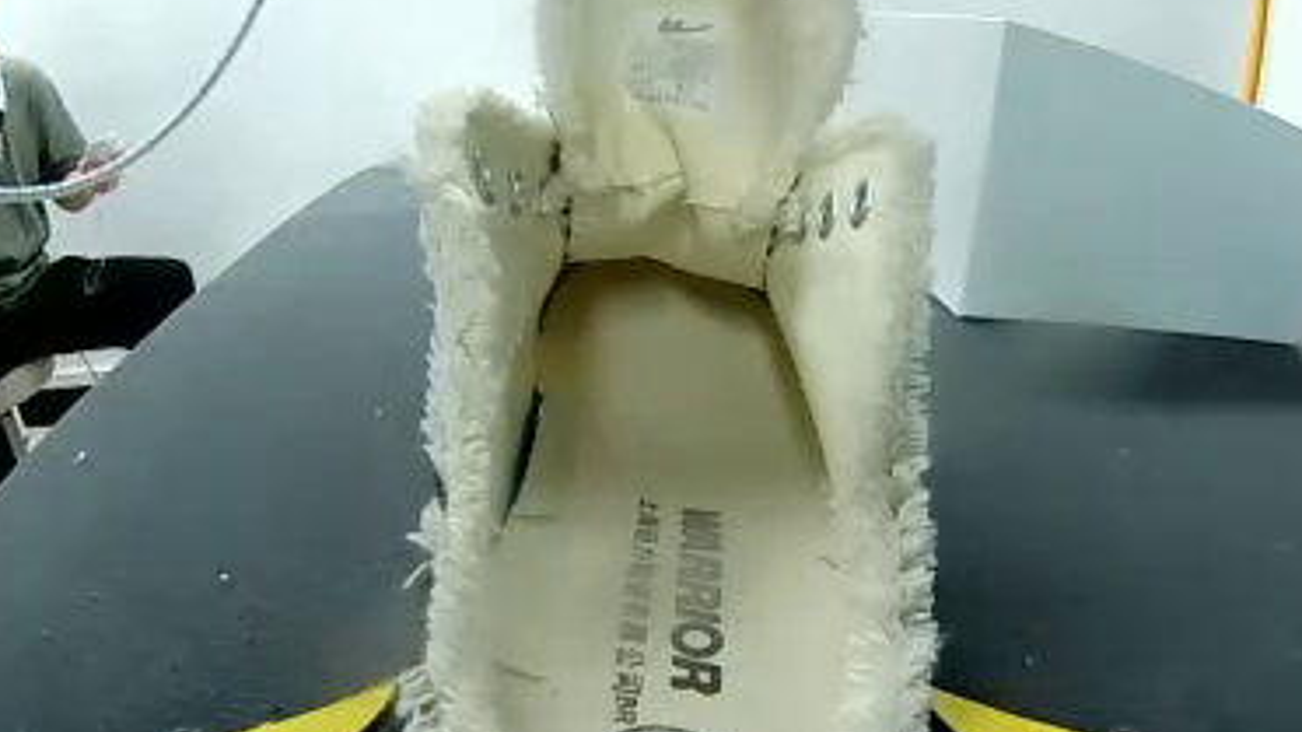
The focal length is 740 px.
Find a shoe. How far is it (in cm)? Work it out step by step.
Location: (670, 695)
Opposite edges: (443, 495), (926, 505)
Size in the image = √((926 - 443)² + (505 - 495)²) = 483 px
Real size ≈ 6.5 cm
Depth = focal length · real size / size in the image = 740 · 6.5 / 483 = 10.0 cm
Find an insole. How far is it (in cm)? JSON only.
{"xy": [670, 621], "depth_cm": 12.3}
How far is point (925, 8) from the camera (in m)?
1.238
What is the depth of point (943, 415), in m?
0.245
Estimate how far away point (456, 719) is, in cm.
7.7
